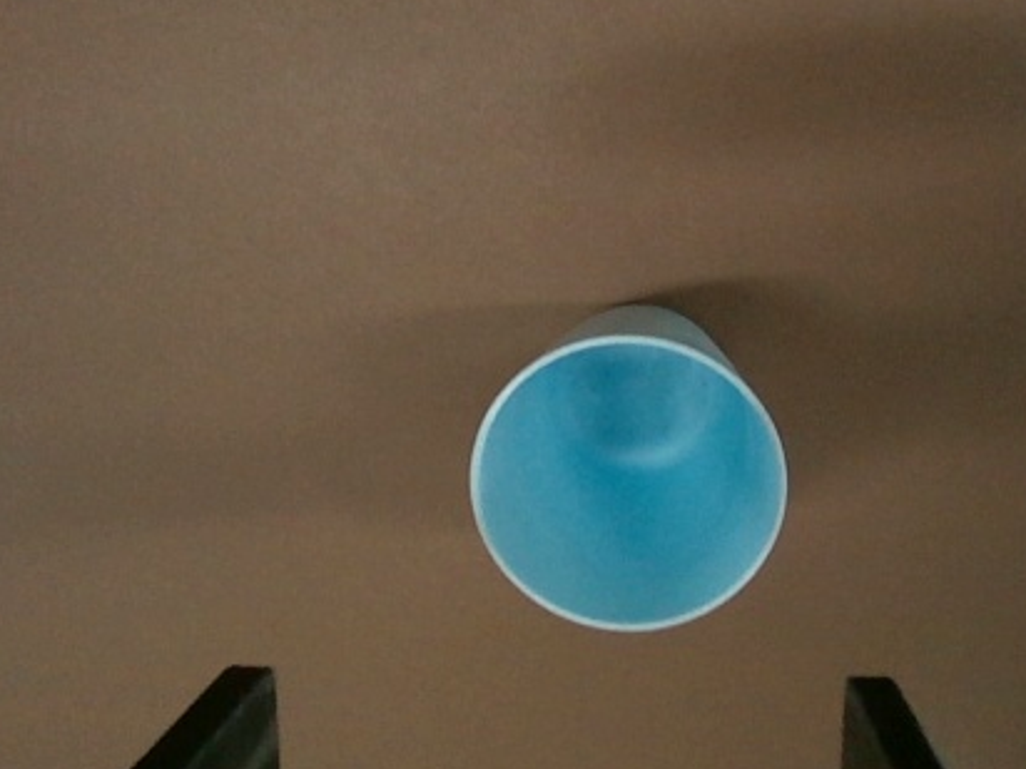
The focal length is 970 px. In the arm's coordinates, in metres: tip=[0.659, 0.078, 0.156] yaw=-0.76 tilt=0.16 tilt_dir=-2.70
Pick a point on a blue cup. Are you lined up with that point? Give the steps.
Blue cup: at (628, 464)
Going straight down, the gripper lands at: (618, 432)
Error right in the image ≈ 0.003 m
Error up in the image ≈ -0.011 m
Image right, in the arm's axes = (cos(yaw), sin(yaw)) = (cos(-0.76), sin(-0.76)) = (0.725, -0.689)
Image up, in the arm's axes = (-sin(yaw), cos(yaw)) = (0.689, 0.725)
Move = error right · image right + error up · image up = 0.003 · (0.725, -0.689) + (-0.011) · (0.689, 0.725) = (-0.005, -0.010) m
Target = tip + move = (0.659, 0.078) + (-0.005, -0.010) = (0.654, 0.068) m
Distance to move = √((-0.005)² + (-0.010)²) = 0.011 m
Lined up (within 0.02 m)? 0.011 < 0.02, so yes
